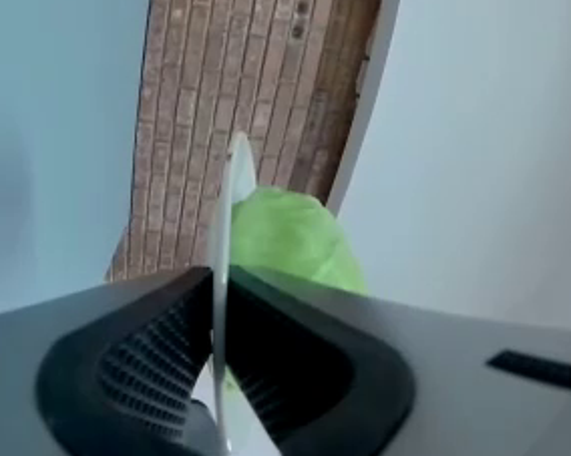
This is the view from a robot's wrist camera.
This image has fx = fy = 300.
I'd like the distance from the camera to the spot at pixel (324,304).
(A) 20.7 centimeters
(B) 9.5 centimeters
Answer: (B)
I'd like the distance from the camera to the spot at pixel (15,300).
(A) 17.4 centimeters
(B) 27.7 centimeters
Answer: (B)
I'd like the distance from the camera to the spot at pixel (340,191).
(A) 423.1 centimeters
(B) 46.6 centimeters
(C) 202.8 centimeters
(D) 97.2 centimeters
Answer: (D)
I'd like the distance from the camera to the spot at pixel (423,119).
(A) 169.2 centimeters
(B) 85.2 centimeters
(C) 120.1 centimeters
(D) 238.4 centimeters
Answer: (B)
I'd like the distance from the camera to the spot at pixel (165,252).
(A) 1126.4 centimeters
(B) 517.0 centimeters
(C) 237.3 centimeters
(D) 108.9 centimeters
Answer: (D)
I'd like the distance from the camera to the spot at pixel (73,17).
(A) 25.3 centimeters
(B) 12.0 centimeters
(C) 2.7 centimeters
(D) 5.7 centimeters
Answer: (A)
